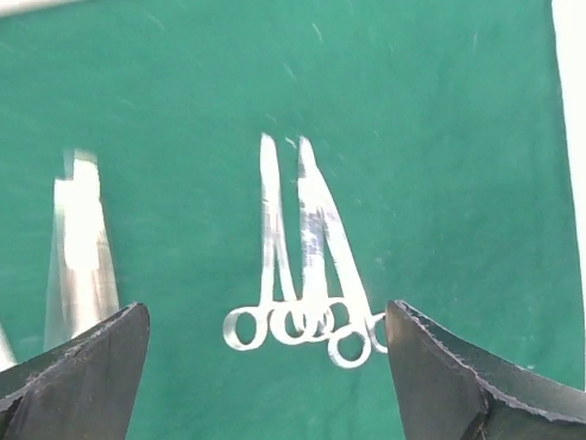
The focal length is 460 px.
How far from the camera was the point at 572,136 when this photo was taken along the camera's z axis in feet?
1.113

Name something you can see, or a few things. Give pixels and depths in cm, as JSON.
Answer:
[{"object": "clamps", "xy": [314, 270], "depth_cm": 32.0}]

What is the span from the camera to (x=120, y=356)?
0.121 metres

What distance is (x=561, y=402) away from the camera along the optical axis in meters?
0.072

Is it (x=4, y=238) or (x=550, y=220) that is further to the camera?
(x=550, y=220)

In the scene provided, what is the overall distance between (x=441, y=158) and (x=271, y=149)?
120 millimetres

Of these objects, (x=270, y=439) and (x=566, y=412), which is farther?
(x=270, y=439)

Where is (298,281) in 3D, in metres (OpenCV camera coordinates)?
(0.004, 0.042, 0.319)

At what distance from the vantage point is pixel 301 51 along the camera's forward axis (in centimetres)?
32.1

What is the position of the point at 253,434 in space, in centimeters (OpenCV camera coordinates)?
(-2.8, 15.0, 31.8)

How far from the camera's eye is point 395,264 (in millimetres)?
325

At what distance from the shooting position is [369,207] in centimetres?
32.2

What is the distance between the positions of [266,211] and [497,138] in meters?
0.173

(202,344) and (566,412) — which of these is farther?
(202,344)

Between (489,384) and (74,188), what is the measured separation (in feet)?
0.974

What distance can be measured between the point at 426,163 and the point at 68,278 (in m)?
0.258

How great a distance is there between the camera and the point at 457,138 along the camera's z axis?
329 millimetres

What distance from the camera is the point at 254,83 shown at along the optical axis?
31.8cm
